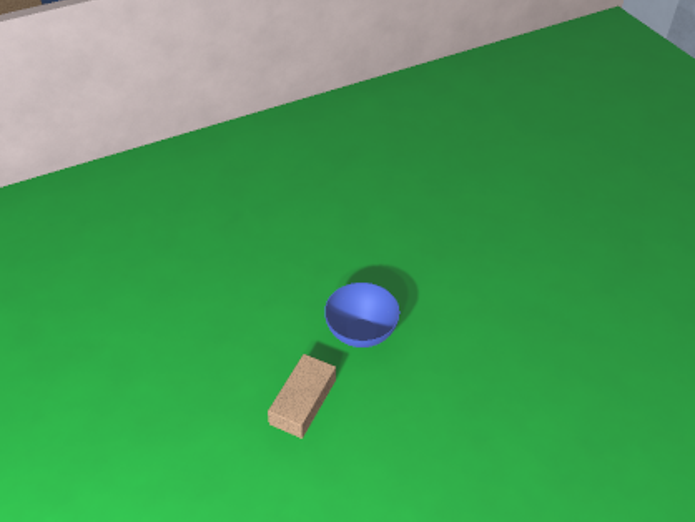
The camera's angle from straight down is 42 degrees.
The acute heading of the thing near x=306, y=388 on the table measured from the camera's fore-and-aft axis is 25 degrees.
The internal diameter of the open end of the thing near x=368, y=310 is 9.6 cm.
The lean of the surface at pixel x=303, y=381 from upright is 90 degrees.
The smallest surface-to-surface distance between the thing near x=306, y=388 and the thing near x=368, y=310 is 3.7 cm.
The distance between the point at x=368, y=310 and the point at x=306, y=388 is 16.1 cm.
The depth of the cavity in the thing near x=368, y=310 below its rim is 4.4 cm.
